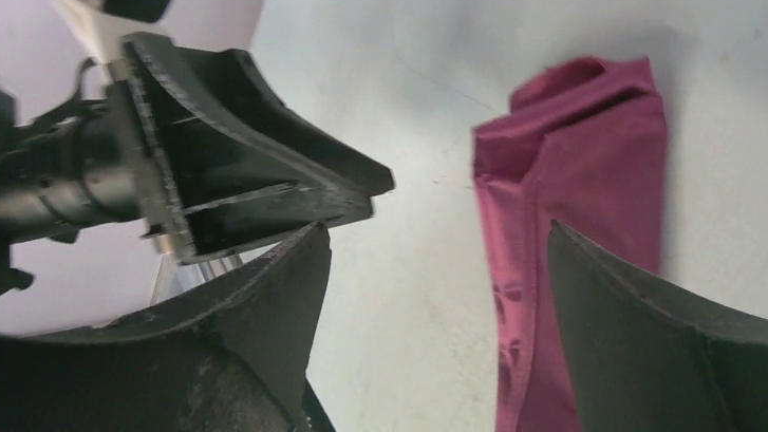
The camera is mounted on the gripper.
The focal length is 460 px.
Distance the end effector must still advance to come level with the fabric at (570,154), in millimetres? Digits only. 69
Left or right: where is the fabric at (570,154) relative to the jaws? right
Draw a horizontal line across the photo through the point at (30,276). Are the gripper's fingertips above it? yes
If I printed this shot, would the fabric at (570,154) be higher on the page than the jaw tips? yes
